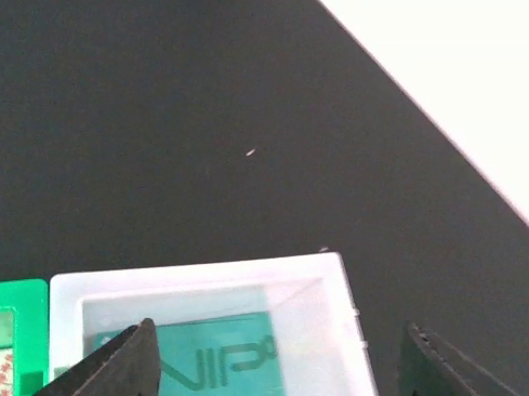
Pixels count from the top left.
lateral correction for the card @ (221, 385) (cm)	left: 3.0
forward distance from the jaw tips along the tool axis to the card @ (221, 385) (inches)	3.4
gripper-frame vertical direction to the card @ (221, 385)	down
